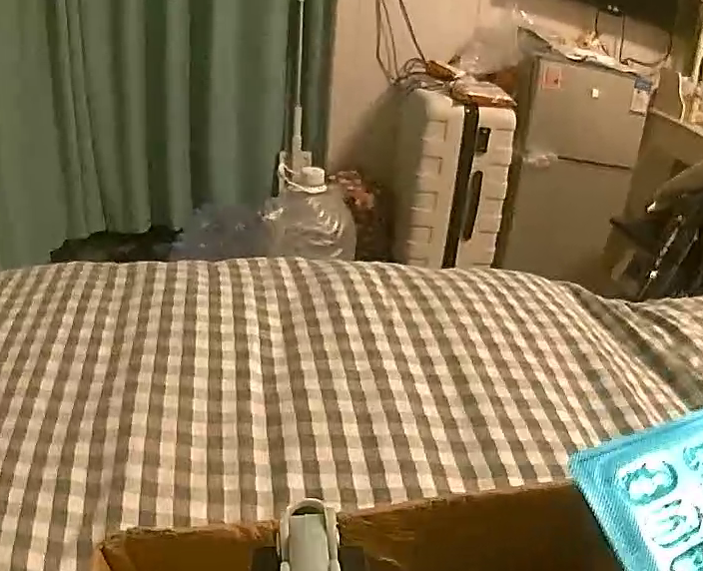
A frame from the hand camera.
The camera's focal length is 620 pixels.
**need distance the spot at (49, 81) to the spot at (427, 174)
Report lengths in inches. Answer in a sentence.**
The straight-line distance between the spot at (49, 81) and the spot at (427, 174) is 50.1 inches.

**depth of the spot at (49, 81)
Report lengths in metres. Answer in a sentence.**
From the lens, the spot at (49, 81) is about 1.818 metres away.

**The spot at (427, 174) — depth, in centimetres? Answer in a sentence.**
In camera coordinates, the spot at (427, 174) has a depth of 171.0 centimetres.

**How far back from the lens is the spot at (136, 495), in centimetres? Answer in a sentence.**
The range from the camera to the spot at (136, 495) is 30.6 centimetres.

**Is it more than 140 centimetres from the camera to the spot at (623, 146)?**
yes

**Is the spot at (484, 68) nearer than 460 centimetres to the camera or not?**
yes

